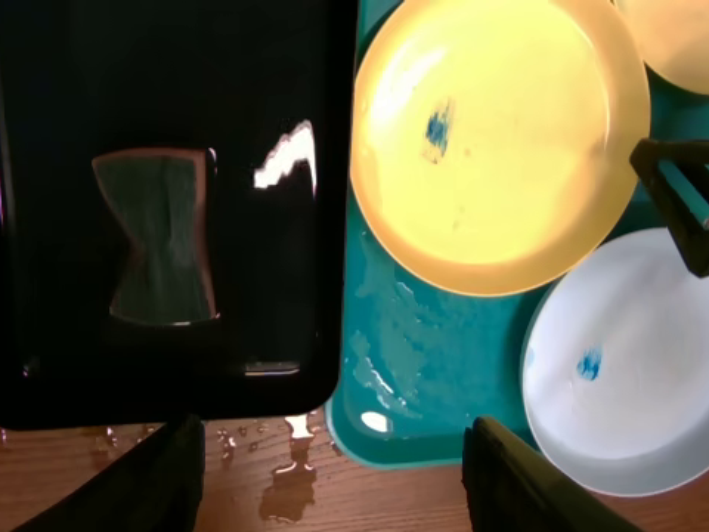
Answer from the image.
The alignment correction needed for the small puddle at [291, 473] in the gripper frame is 1.2 in to the left and 7.7 in down.
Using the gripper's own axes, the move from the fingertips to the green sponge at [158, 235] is 3.6 in to the left, 0.8 in down and 6.1 in forward.
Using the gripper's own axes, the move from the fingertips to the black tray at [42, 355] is 6.6 in to the left, 3.6 in down and 5.9 in forward.
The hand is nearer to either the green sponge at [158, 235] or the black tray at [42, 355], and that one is the green sponge.
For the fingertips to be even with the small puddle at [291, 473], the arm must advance 6.2 in.
